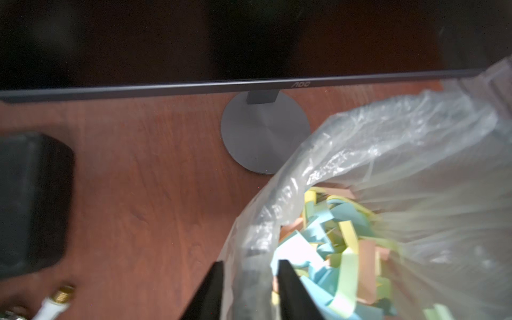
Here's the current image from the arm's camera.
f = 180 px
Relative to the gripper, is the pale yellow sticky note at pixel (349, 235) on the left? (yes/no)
No

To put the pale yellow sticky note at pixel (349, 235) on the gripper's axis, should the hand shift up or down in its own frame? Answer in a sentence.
In the gripper's frame, the vertical direction toward the pale yellow sticky note at pixel (349, 235) is down.

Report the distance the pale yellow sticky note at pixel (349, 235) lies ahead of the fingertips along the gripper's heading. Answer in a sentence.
The forward distance from the fingertips along the tool axis to the pale yellow sticky note at pixel (349, 235) is 7.7 centimetres.

